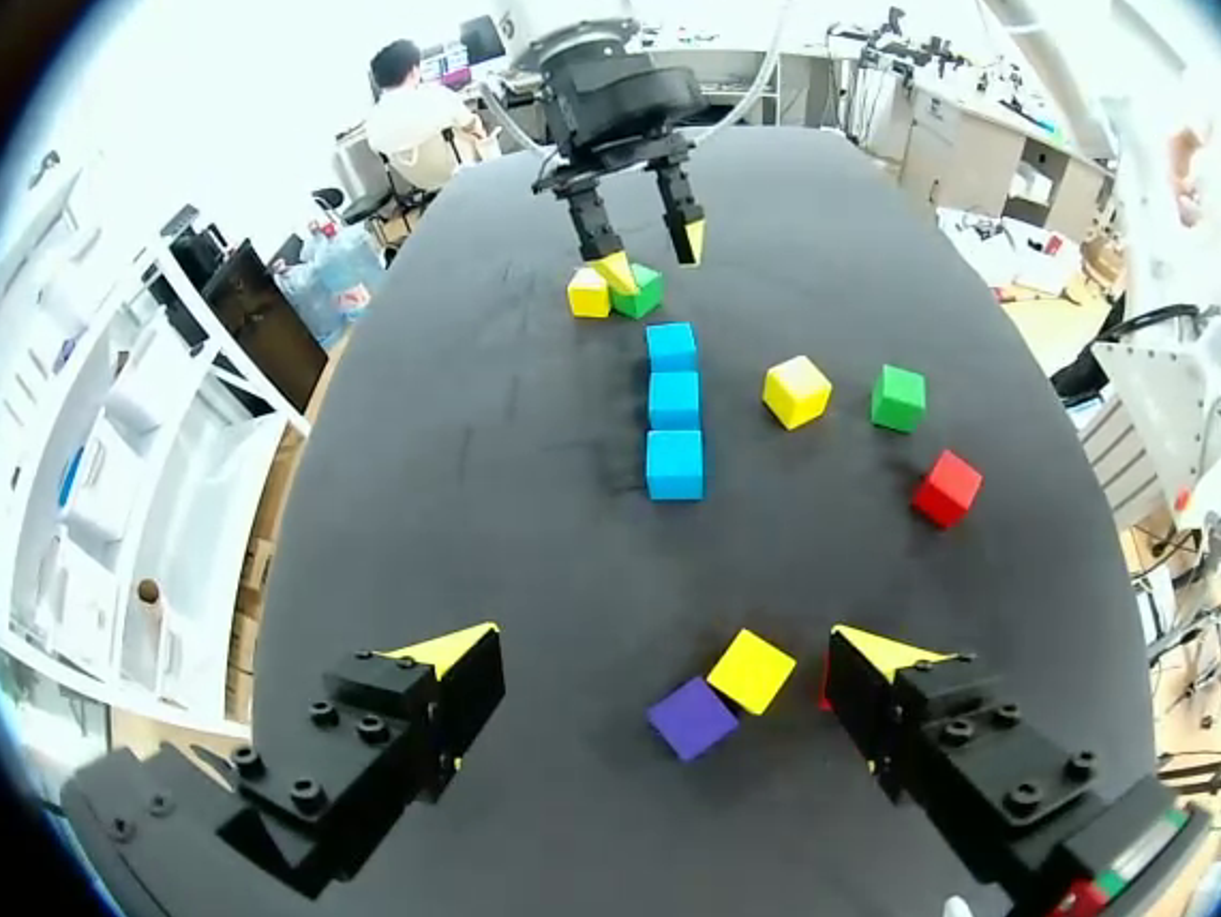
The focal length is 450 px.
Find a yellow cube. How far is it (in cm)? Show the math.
Position in the image: (797, 393)
Edge pixels: (776, 366), (817, 416)
Span in the image = √((817 - 776)² + (416 - 366)²) = 65 px
Actual span ≈ 4.1 cm
Distance from the camera = focal length × actual span / span in the image = 450 × 4.1 / 65 = 28.4 cm
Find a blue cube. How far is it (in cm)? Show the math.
Position in the image: (673, 448)
Edge pixels: (674, 431), (674, 500)
Span in the image = 500 - 431 = 69 px
Actual span ≈ 3.9 cm
Distance from the camera = focal length × actual span / span in the image = 450 × 3.9 / 69 = 25.4 cm
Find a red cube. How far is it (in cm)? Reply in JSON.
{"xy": [945, 495], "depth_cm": 22.4}
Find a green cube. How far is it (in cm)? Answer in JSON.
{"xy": [902, 388], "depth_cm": 26.1}
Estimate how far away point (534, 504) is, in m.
0.27
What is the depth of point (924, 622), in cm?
21.5
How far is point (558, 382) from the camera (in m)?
0.32
